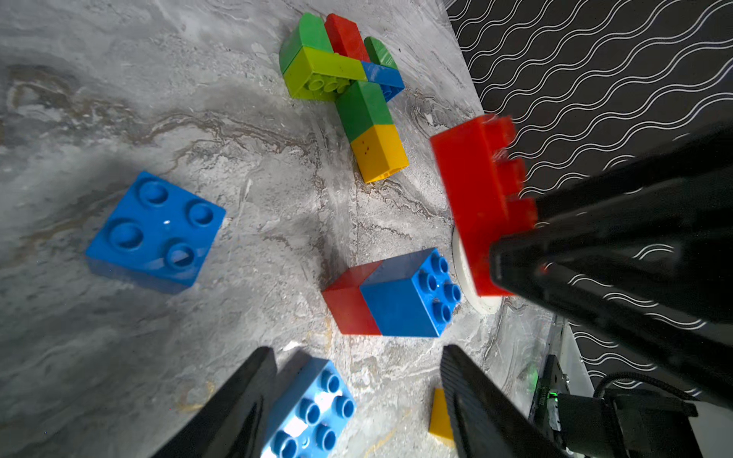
the light-blue oblong brick from fingertips, gripper axes (centimeters) ... left: 2.5, down: 4.9, forward: 1.1
jaw tips to the joined red-and-blue block forward along the gripper's axis (centimeters) ... 4.1
lateral gap from the gripper to the joined red-and-blue block (centimeters) ... right: 1.7
